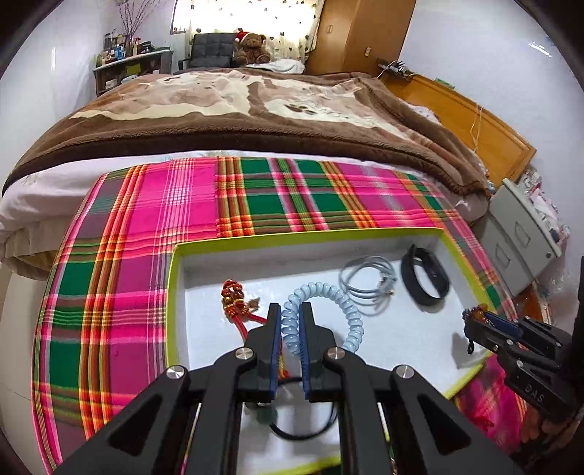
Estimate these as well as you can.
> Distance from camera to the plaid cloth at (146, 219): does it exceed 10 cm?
yes
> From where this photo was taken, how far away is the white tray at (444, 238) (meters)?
0.219
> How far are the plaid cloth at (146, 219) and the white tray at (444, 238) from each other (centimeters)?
32.7
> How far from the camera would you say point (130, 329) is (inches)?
4.9
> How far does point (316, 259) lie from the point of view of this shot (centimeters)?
18.9
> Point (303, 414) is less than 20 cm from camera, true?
yes
